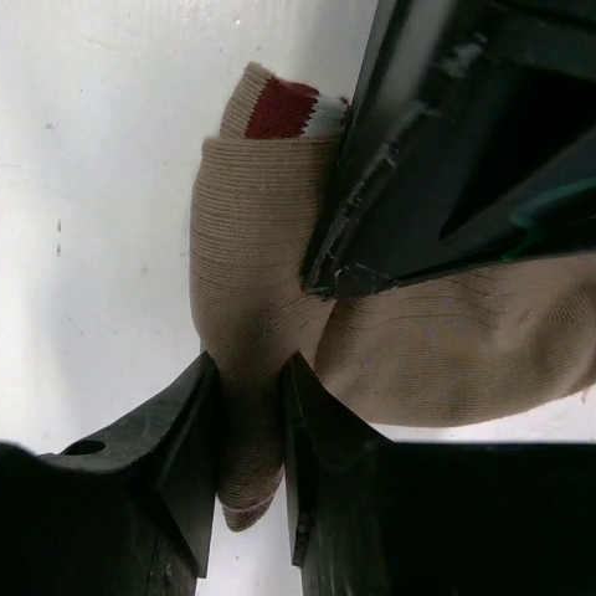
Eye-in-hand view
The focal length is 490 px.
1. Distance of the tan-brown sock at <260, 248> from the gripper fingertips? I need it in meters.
Approx. 0.053 meters.
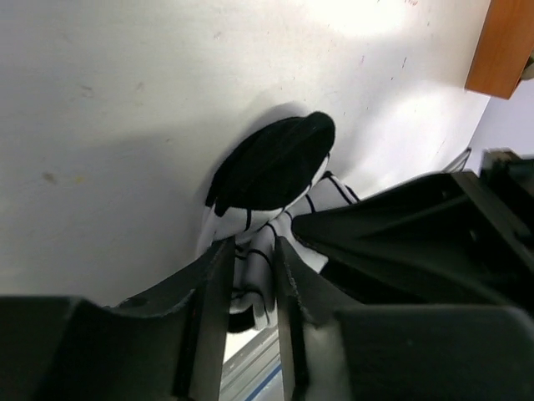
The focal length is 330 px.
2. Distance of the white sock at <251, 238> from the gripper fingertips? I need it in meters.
Approx. 0.005 meters.
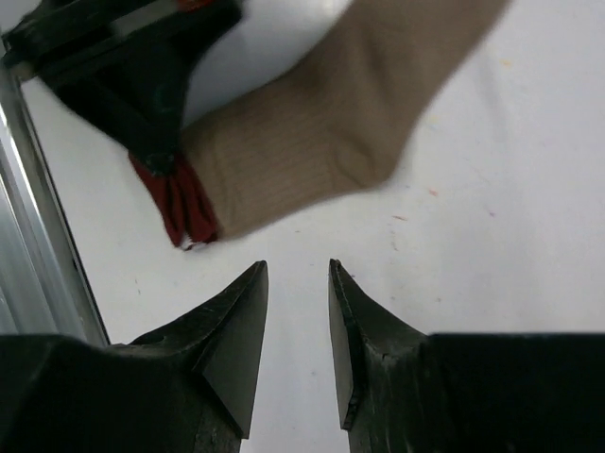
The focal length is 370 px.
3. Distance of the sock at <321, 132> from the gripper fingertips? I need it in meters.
Approx. 0.124 meters.
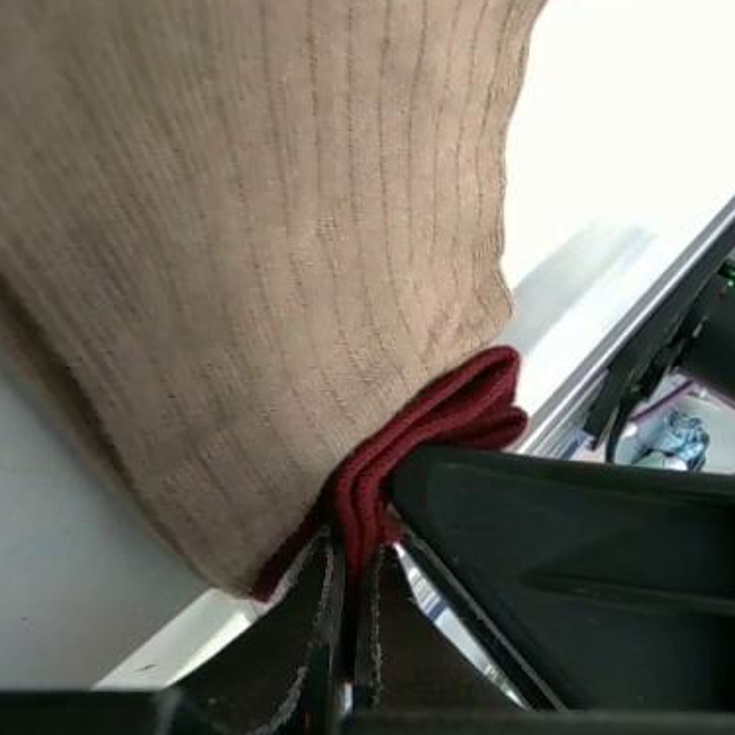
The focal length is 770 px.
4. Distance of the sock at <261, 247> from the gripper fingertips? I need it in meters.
Approx. 0.073 meters.
